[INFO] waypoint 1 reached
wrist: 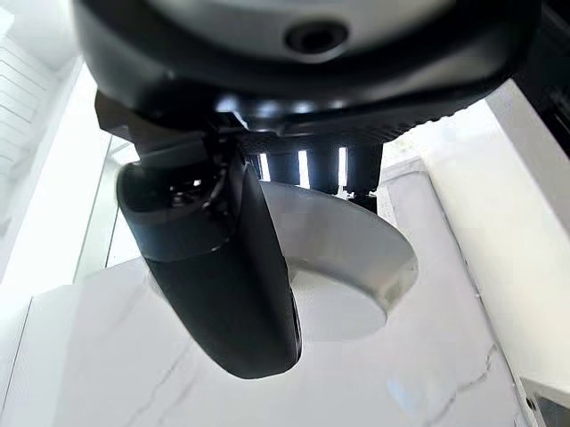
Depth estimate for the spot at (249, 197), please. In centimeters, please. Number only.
6.5

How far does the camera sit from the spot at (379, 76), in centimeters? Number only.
4.8

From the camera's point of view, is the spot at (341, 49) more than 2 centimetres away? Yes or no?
yes

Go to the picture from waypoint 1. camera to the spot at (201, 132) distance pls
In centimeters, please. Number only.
5.6

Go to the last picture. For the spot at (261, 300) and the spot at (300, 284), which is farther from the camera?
spot at (300, 284)

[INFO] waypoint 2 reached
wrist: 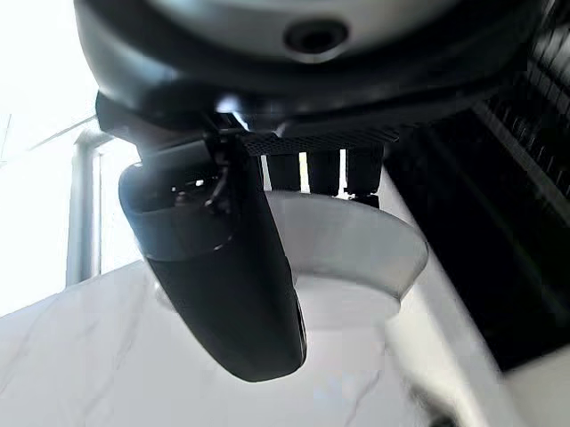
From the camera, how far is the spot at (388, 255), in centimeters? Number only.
13.1

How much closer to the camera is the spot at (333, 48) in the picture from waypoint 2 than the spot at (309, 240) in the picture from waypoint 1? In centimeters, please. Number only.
8.0

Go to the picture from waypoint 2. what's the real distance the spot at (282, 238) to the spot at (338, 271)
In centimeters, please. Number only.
2.8

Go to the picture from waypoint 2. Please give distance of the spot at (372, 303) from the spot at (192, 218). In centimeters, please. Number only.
11.3

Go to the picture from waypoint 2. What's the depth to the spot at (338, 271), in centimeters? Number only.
11.8

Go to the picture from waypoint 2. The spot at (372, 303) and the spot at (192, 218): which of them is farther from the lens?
spot at (372, 303)

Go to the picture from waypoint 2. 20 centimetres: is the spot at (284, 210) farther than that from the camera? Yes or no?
no

